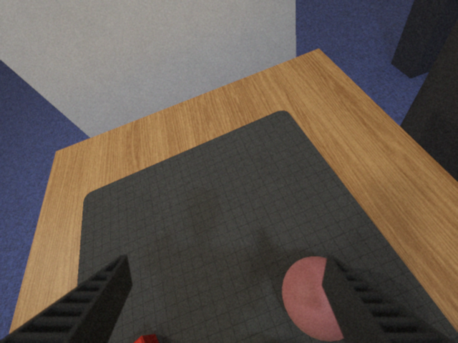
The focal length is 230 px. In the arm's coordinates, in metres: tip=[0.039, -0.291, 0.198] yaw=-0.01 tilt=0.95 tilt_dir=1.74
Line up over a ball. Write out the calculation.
Ball: at (310, 299)
Spot straight below the gripper: (262, 294)
Error right in the picture ≈ 0.038 m
Error up in the picture ≈ -0.009 m
Picture right, in the arm's axes = (cos(yaw), sin(yaw)) = (cos(-0.01), sin(-0.01)) = (1.000, -0.010)
Picture up, in the arm's axes = (-sin(yaw), cos(yaw)) = (0.010, 1.000)
Move = error right × picture right + error up × picture up = 0.038 × (1.000, -0.010) + (-0.009) × (0.010, 1.000) = (0.038, -0.009) m
New position = tip + move = (0.039, -0.291) + (0.038, -0.009) = (0.077, -0.300) m
Distance to move = √(0.038² + (-0.009)²) = 0.039 m
Lined up before moving (within 0.02 m)? 0.039 ≥ 0.02, so no
